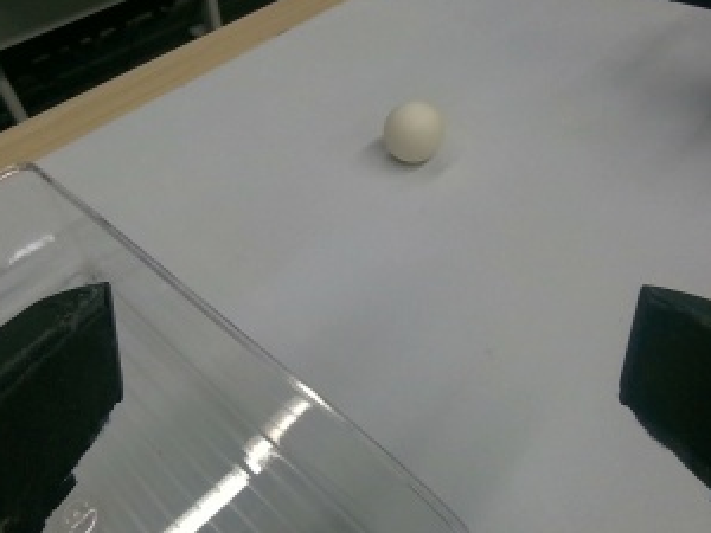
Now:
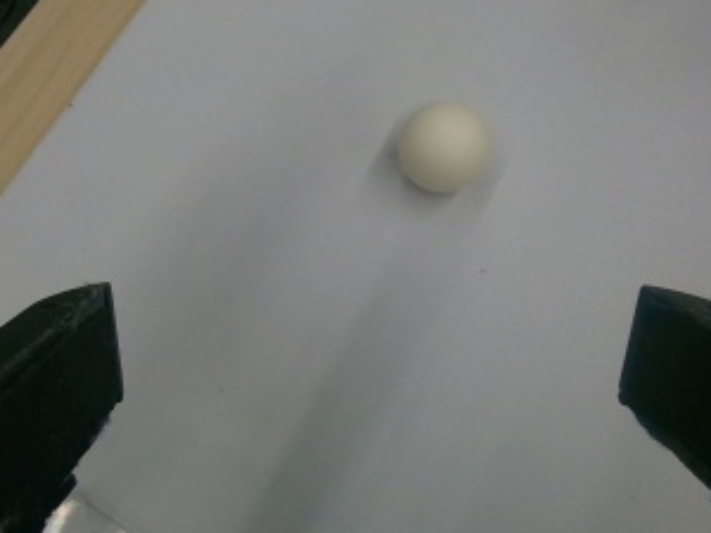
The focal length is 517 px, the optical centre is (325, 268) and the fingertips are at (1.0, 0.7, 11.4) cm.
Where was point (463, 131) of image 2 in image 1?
[426, 116]
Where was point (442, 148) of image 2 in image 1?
[411, 128]
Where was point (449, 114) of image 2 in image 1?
[415, 106]
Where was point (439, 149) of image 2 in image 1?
[410, 129]
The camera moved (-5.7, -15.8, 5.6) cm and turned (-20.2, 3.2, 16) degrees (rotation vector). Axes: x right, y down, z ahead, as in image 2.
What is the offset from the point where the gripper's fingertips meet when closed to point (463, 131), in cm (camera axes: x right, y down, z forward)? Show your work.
Match in image 1: (426, 116)
Lens distortion: small
Corrected for the turn = (426, 116) rotated by (20.2, -3.2, -16) degrees = (330, -135)
Parallax in y = -135 - 131 = -266 px
Pixels from centre = -135 - 268 = -403 px
Depth = (focal length * move down - pixels from centre * move ahead) / parallax = (517 * (-15.8) - (-403) * 5.6) / (-266) = (-8168.6 - (-2256.8)) / (-266) = -5911.8 / (-266) = 22.2 cm
Right of the camera = (x - centre x) * depth / focal length = (463 - 325) * 22.2 / 517 = 5.9 cm
Down from the camera = (y - centre y) * depth / focal length = (131 - 268) * 22.2 / 517 = -5.9 cm
From the fingertips = (right, down, depth) - fingertips = (5.9, -5.9, 22.2) - (1.0, 0.7, 11.4) = (4.9, -6.6, 10.8) cm
Is that point where the fingertips would close? no
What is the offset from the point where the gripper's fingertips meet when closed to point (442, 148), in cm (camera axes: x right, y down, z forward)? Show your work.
Match in image 1: (411, 128)
Lens distortion: small
Corrected for the turn = (411, 128) rotated by (20.2, -3.2, -16) degrees = (317, -114)
Parallax in y = -114 - 148 = -262 px
Pixels from centre = -114 - 268 = -382 px
Depth = (focal length * move down - pixels from centre * move ahead) / parallax = (517 * (-15.8) - (-382) * 5.6) / (-262) = (-8168.6 - (-2139.2)) / (-262) = -6029.4 / (-262) = 23.0 cm
Right of the camera = (x - centre x) * depth / focal length = (442 - 325) * 23.0 / 517 = 5.2 cm
Down from the camera = (y - centre y) * depth / focal length = (148 - 268) * 23.0 / 517 = -5.3 cm
From the fingertips = (right, down, depth) - fingertips = (5.2, -5.3, 23.0) - (1.0, 0.7, 11.4) = (4.2, -6.0, 11.6) cm
Is that point where the fingertips would close? no
